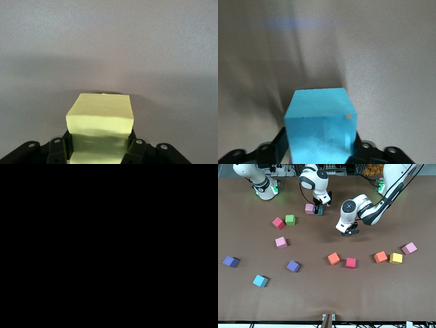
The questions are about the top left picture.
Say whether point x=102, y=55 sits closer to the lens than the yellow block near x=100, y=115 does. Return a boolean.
False
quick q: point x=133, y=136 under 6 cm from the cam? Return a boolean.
False
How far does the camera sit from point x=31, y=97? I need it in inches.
Roughly 8.5 in.
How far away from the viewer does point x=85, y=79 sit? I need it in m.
Roughly 0.199 m.
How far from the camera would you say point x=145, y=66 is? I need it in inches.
Roughly 7.3 in.
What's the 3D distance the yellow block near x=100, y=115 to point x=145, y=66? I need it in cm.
Roughly 10.3 cm.
